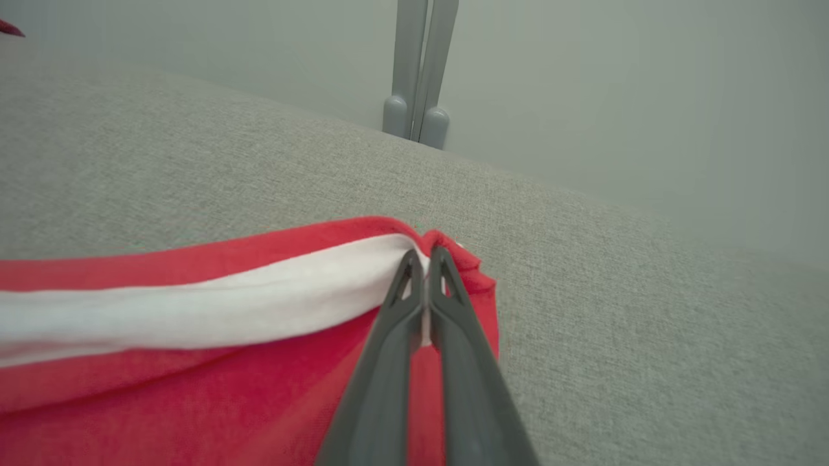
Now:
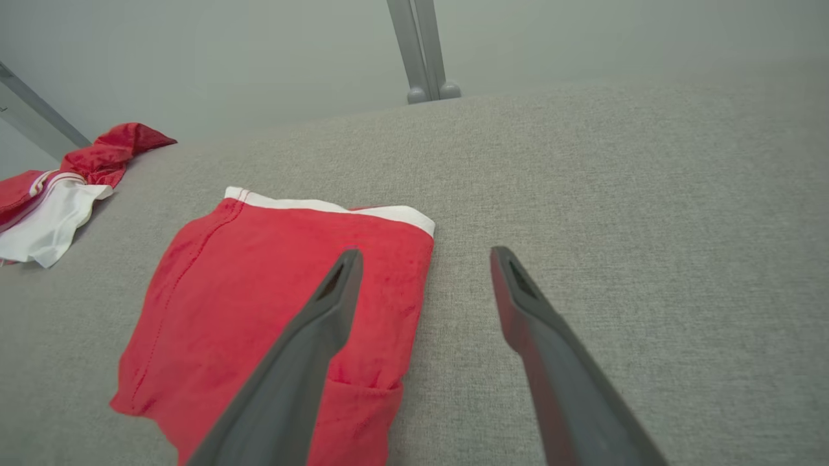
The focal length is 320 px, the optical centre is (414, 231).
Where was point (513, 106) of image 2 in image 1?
[522, 220]
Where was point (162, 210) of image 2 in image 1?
out of view
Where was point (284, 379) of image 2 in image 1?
on the gripper
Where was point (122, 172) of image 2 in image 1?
out of view
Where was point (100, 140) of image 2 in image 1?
out of view
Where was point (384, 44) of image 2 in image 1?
[377, 26]
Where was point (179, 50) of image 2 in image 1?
out of view
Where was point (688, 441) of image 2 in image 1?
out of view
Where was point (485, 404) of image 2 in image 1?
out of view
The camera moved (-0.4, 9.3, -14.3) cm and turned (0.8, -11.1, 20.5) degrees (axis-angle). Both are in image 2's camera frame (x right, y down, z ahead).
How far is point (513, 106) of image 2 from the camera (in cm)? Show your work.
Same point in image 1: (522, 220)
Lens distortion: small
Without the rotation = (522, 220) rotated by (-0.8, 11.1, -20.5) degrees = (584, 172)
Parallax in x = 584 − 513 = 71 px
Pixels from centre = 584 − 414 = 170 px
Depth = (focal length × move right − pixels from centre × move ahead) ÷ parallax = (320 × (-0.4) − 170 × (-14.3)) ÷ 71 = (-128 − (-2431)) ÷ 71 = 2303 ÷ 71 = 32.4 cm
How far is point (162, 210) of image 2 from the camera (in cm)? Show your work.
Same point in image 1: out of view, so can't triangulate
Depth by eye ≈ 34.1 cm
